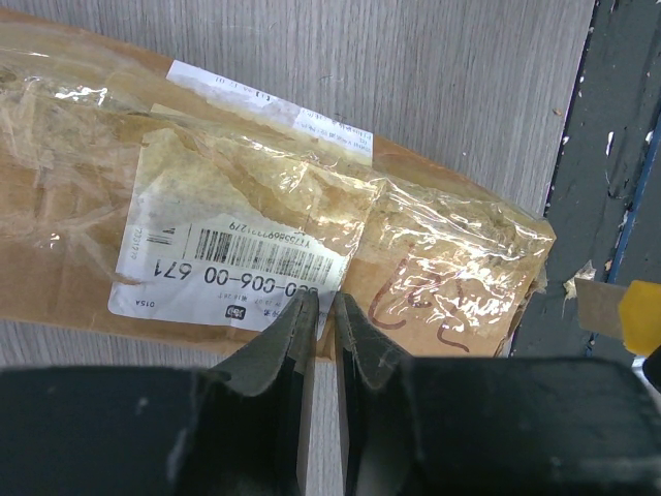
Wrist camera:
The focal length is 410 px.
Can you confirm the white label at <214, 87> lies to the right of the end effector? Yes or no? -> No
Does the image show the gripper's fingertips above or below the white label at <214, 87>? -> In the image, the gripper's fingertips are below the white label at <214, 87>.
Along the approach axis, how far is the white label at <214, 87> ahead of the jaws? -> Around 4.3 centimeters forward.
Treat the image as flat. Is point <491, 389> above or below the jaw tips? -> Point <491, 389> appears below the jaw tips in the image.
